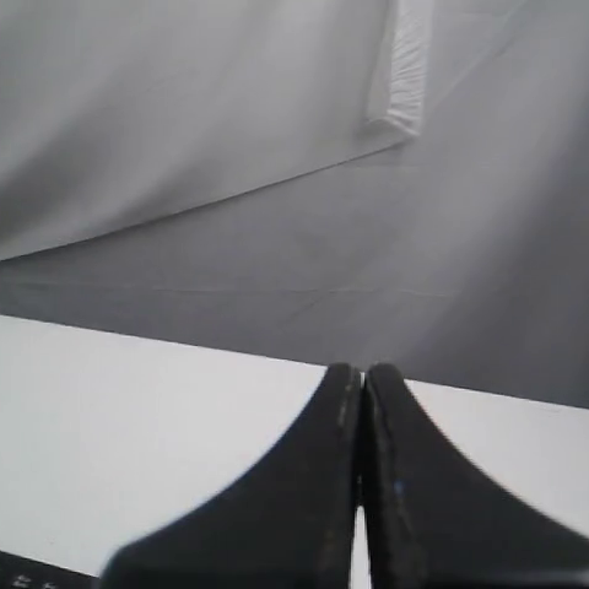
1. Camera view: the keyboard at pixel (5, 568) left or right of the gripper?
left
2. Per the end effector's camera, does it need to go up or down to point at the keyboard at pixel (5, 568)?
down
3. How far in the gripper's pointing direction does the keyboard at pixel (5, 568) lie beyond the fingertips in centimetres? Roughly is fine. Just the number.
22
